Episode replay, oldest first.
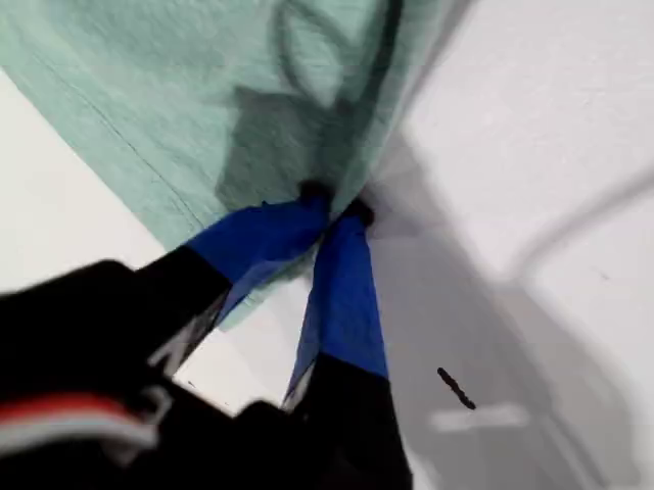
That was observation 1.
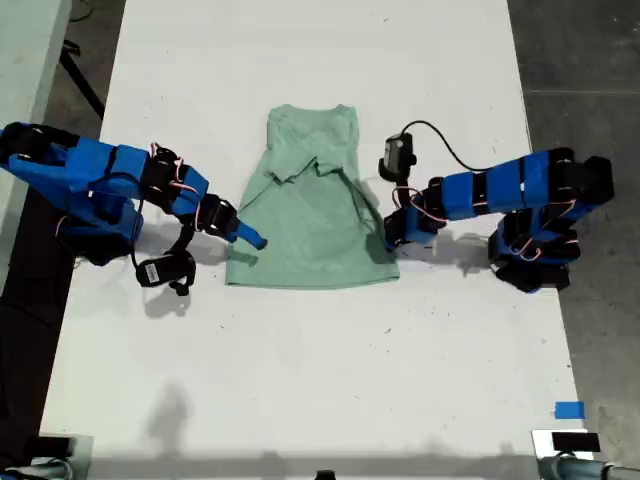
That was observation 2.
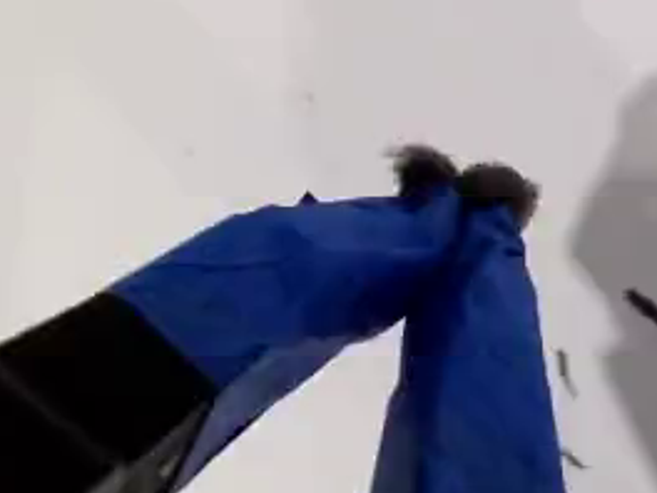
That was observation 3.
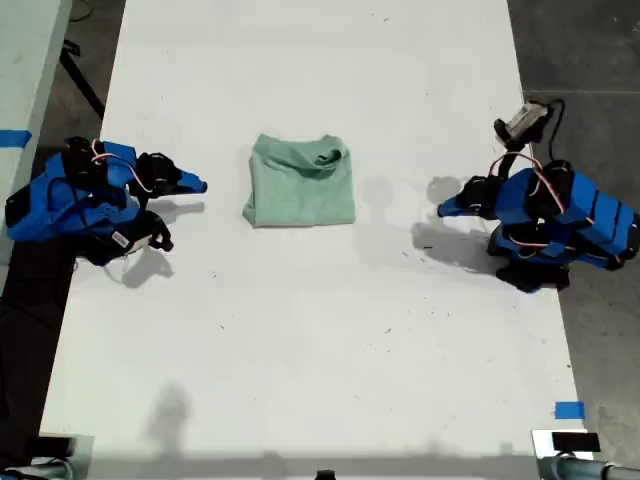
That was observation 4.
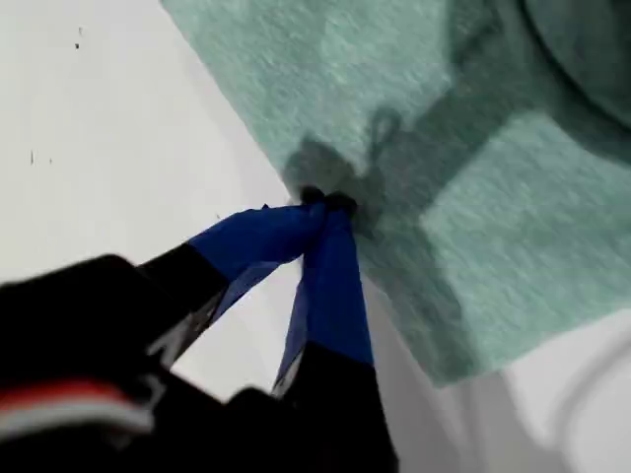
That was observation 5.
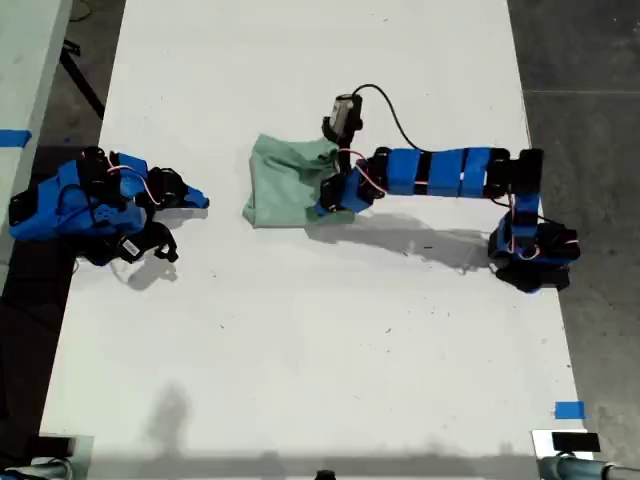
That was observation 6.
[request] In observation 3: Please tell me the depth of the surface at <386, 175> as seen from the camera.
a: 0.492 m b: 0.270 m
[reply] b
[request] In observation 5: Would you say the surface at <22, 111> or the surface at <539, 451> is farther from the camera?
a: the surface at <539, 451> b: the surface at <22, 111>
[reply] b
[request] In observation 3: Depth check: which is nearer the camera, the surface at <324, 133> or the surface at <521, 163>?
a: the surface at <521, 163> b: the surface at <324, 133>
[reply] a
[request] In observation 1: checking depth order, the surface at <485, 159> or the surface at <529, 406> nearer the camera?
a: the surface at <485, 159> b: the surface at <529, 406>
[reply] a
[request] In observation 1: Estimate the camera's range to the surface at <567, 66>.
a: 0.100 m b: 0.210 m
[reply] a
